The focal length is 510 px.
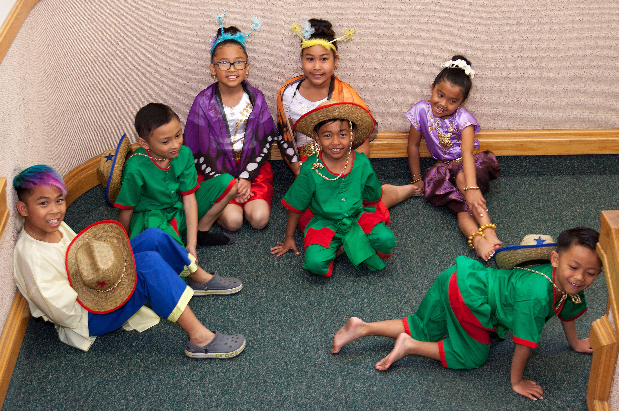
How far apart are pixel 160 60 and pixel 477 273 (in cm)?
195

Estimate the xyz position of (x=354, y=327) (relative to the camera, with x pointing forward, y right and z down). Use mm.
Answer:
(1946, 172, 462)

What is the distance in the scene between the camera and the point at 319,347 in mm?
2012

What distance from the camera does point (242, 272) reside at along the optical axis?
7.76 ft

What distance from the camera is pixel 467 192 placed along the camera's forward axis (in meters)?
2.63

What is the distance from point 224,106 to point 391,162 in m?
1.08

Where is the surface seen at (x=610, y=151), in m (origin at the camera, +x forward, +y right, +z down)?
(3.15, 1.85, -0.33)

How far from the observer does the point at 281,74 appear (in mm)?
2867

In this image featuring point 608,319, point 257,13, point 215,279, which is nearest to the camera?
point 608,319

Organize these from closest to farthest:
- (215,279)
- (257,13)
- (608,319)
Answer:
(608,319), (215,279), (257,13)

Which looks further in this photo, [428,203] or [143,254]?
[428,203]

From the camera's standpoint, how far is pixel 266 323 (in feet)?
6.95

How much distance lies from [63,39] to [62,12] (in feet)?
0.40

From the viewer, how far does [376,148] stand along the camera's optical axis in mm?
3100

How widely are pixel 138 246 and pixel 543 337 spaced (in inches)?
64.9

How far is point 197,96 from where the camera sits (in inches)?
103

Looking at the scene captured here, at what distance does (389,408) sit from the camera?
1800 mm

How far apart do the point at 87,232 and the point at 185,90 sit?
1245mm

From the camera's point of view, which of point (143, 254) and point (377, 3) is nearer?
point (143, 254)

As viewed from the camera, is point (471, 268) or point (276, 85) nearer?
point (471, 268)

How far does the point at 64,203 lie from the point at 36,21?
994 millimetres

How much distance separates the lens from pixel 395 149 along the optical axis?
123 inches

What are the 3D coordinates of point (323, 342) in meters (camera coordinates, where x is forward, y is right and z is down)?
(2.03, 0.05, 0.54)
